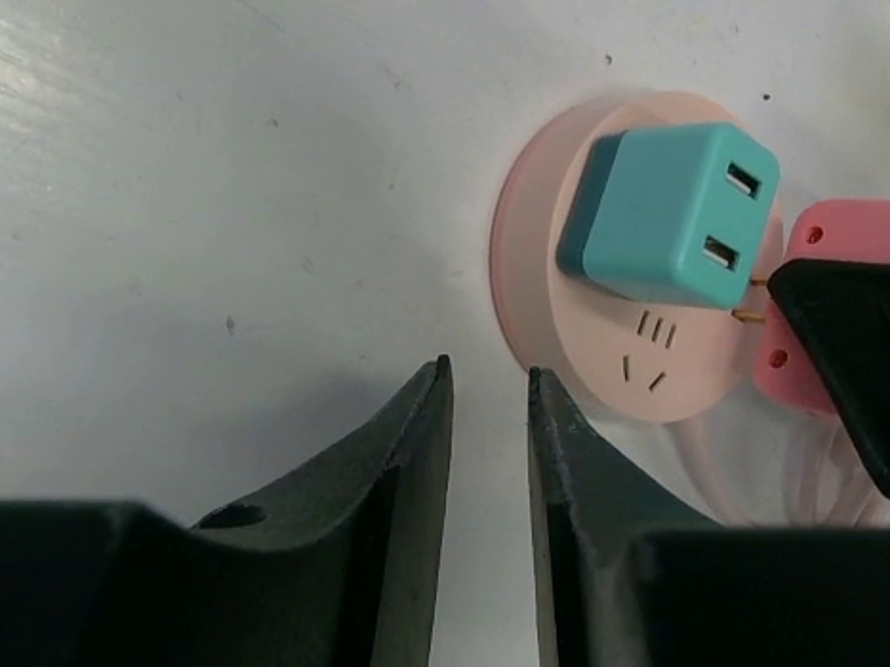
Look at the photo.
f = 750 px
### Work out the camera-relative left/right, up/down and forward/back move that takes the plug near 877,241 to the spot where the teal adapter near 671,212 is.
Options: left: 0.07 m, up: 0.00 m and back: 0.04 m | right: 0.07 m, up: 0.00 m and back: 0.04 m
left: 0.07 m, up: 0.00 m and back: 0.04 m

### Where is the socket near 656,372 relative to the plug near 877,241 in the image, left or right?
Options: right | left
left

### Should the teal adapter near 671,212 go down or up in the frame in order to reach the socket near 656,372?
Options: up | down
down

### Fingers open to 0.11 m. Is the teal adapter near 671,212 narrow enough for them?
Options: No | Yes
Yes

